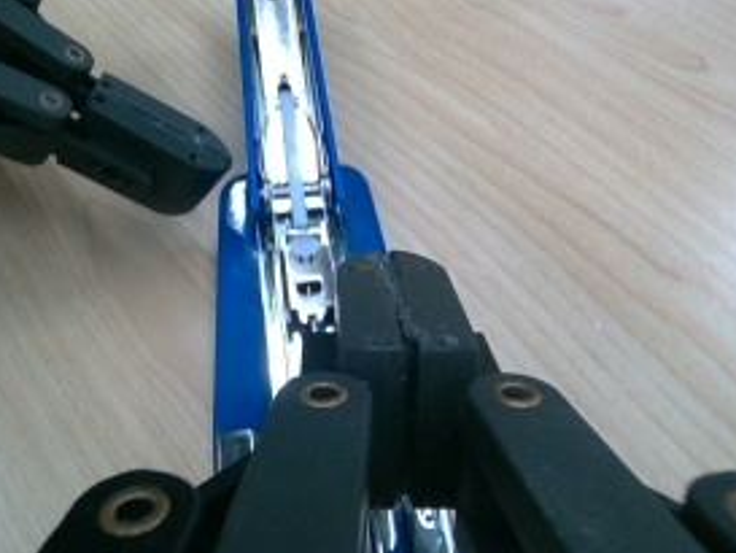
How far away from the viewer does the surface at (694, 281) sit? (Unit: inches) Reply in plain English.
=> Relative to the camera, the surface at (694, 281) sits at a depth of 7.6 inches.
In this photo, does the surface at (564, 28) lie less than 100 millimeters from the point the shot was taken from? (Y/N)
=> N
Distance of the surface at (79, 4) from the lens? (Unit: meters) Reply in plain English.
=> From where the picture was taken, the surface at (79, 4) is about 0.239 meters away.
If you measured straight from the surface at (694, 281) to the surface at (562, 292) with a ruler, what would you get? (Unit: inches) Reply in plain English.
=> Between the surface at (694, 281) and the surface at (562, 292), the distance is 1.7 inches.
